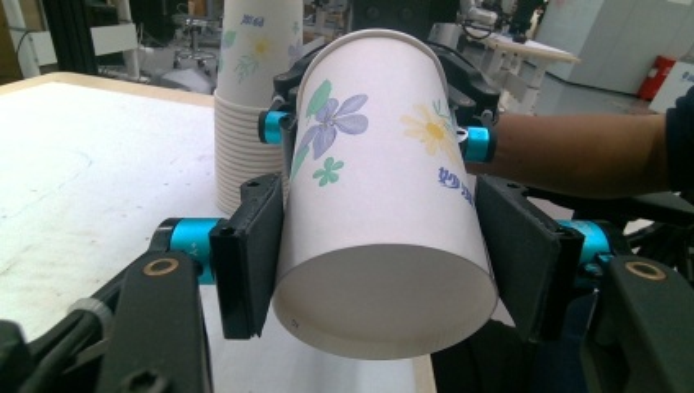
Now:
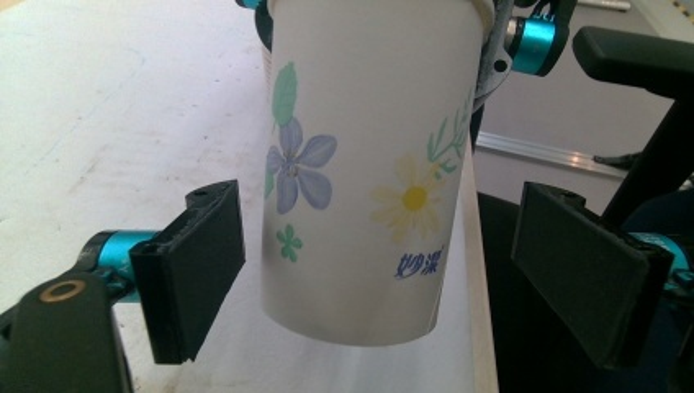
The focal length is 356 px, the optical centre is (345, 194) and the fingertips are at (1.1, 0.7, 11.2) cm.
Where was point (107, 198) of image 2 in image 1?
[19, 304]
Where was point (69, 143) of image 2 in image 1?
out of view
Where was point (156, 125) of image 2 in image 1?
[93, 225]
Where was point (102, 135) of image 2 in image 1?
[28, 234]
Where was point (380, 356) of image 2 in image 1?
out of view
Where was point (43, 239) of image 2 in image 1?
out of view
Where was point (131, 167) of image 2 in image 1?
[57, 269]
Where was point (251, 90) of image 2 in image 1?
[200, 195]
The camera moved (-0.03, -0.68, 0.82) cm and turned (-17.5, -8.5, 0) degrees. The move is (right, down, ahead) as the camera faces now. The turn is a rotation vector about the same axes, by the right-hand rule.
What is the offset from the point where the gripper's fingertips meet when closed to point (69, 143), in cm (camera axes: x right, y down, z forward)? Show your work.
In image 1: out of view, so can't triangulate
Depth by eye: about 26.4 cm
Right of the camera: about -20.8 cm
Down from the camera: about -3.9 cm
Offset = (right, down, depth) - fingertips = (-20.8, -3.9, 26.4) - (1.1, 0.7, 11.2) = (-21.9, -4.6, 15.2) cm
Between the fingers? no
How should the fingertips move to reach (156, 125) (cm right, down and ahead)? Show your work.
In image 1: (93, 225)
Lens distortion: small
With the camera's turn undone = (93, 225) rotated by (17.5, 8.5, 0) degrees = (161, 117)
Shift in y = 117 - 125 = -8 px, too small to triangulate
Depth by eye: about 28.3 cm
Right of the camera: about -15.2 cm
Down from the camera: about -5.6 cm
Offset = (right, down, depth) - fingertips = (-15.2, -5.6, 28.3) - (1.1, 0.7, 11.2) = (-16.3, -6.3, 17.1) cm
Between the fingers? no
